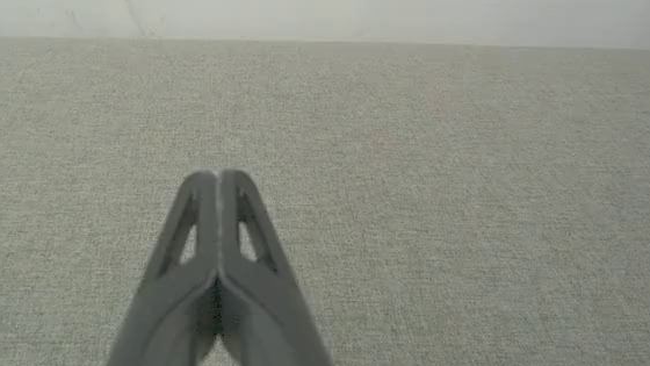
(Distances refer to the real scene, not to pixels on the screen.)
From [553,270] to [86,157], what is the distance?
0.713 feet

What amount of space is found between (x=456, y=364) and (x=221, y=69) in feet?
0.776

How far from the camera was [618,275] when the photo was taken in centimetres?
25.6

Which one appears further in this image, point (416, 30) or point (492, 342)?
point (416, 30)

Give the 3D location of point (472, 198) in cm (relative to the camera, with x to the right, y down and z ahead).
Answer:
(6.7, 0.6, 28.2)

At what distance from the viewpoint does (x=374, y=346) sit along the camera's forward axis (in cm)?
21.6

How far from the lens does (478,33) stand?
1.981 ft

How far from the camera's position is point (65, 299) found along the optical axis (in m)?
0.215

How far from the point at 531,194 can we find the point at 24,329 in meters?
0.227

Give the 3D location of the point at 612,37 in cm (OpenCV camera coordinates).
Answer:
(29.6, -15.2, 62.6)

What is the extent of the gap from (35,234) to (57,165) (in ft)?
0.156

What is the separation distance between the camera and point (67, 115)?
30.8 centimetres

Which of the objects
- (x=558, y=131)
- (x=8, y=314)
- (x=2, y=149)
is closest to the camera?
(x=8, y=314)

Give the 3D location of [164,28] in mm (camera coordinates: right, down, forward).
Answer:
(-162, -156, 556)

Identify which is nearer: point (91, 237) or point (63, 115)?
point (91, 237)

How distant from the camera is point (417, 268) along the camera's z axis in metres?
0.244

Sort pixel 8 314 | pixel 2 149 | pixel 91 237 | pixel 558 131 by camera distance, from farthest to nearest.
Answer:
pixel 558 131, pixel 2 149, pixel 91 237, pixel 8 314

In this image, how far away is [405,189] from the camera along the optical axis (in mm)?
282

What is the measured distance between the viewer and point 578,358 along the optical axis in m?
0.224

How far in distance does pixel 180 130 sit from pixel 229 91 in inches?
2.08

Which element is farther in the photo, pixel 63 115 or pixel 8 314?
pixel 63 115

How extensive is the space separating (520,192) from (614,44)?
0.430 m

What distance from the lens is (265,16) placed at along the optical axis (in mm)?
562
